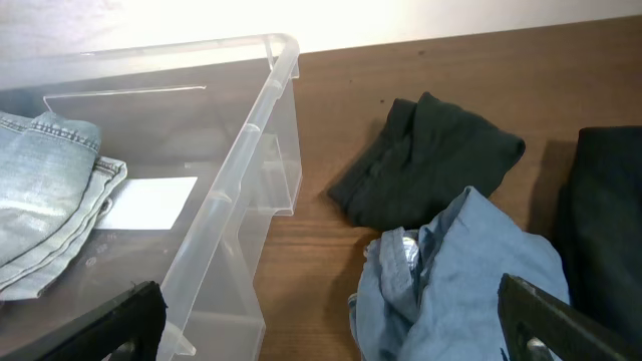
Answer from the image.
Q1. Because of the black garment at 439,150, which side of the frame is the risky lane, left or right?
A1. Right

Q2. A puck slides from the black garment at 439,150 horizontally toward the right border of the image. Will it go over the image's central vertical line?
A2. No

Q3. If this image were projected onto a see-through screen, is the light blue denim garment at 50,144 on the right or left for viewers on the projector's side?
A3. Left

Q4. If the photo were flipped vertically, which side would the light blue denim garment at 50,144 be on, left or right?
A4. Left

